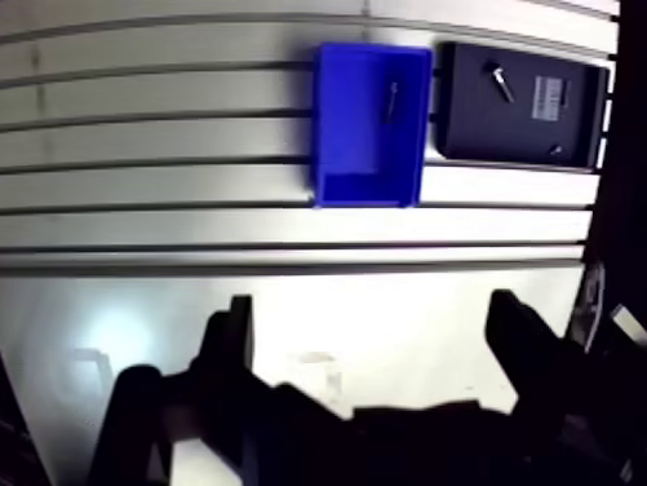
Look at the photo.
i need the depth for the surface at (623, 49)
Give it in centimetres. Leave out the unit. 142.7
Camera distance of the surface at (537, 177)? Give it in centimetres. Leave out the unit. 56.6
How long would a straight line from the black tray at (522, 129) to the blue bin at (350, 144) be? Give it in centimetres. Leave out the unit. 20.4
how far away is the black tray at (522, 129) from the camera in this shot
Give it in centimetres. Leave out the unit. 53.1
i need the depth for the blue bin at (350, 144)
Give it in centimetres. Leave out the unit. 51.8
